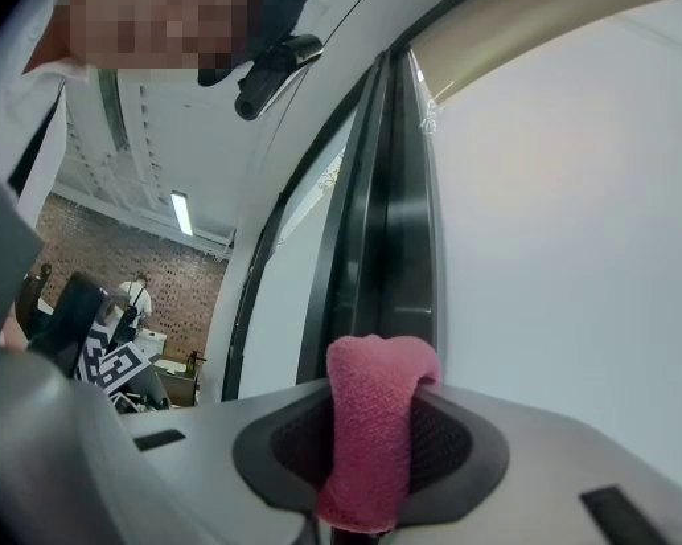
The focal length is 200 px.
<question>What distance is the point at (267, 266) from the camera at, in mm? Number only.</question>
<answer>1704</answer>
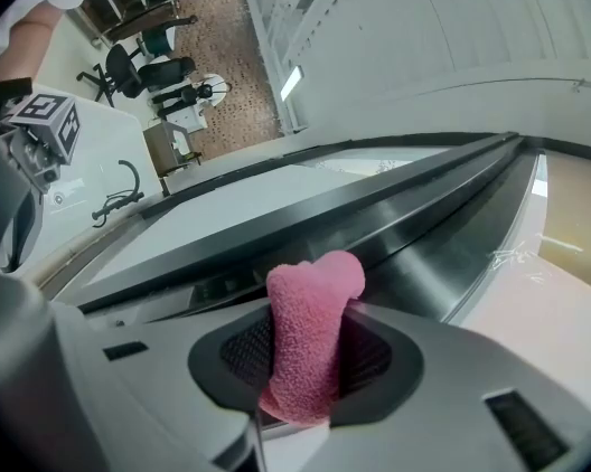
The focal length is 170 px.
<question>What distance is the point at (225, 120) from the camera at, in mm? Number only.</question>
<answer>2962</answer>
